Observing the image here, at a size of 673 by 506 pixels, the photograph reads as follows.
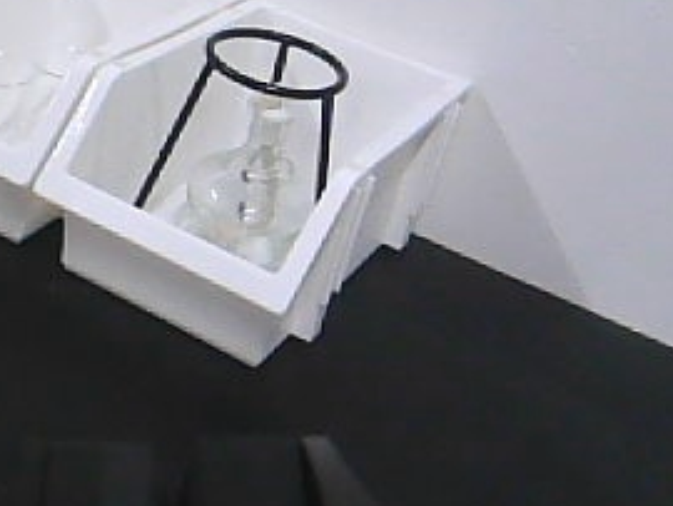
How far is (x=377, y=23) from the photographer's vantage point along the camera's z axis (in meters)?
0.783

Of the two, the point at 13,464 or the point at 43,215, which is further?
the point at 43,215

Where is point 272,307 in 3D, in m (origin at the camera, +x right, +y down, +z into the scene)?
(-0.031, 0.027, 0.603)

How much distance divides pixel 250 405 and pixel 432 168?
0.762ft

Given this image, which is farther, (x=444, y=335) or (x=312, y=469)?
(x=444, y=335)

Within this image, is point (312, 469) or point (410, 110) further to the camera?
point (410, 110)

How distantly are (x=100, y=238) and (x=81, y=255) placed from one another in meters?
0.023

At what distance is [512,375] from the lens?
716 millimetres

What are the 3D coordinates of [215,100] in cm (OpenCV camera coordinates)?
(-6.7, -8.5, 68.3)

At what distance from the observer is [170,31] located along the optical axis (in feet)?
2.366

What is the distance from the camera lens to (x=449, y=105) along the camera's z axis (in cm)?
74.4

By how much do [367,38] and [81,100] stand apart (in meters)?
0.217

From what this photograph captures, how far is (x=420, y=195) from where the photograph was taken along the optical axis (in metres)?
0.789

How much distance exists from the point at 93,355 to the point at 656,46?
1.189ft

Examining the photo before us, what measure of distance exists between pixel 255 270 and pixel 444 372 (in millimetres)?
144

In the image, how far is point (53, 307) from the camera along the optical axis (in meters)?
0.647

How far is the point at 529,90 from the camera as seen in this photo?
76.3 cm

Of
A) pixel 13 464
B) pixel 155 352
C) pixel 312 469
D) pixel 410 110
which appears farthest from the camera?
pixel 410 110

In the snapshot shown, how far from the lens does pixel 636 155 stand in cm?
75.3

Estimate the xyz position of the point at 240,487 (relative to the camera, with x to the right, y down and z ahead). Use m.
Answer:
(-0.008, 0.020, 0.107)

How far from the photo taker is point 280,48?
72.0 cm

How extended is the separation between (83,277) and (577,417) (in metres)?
0.280

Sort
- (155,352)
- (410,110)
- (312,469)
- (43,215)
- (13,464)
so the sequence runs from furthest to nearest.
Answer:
(410,110), (43,215), (155,352), (13,464), (312,469)
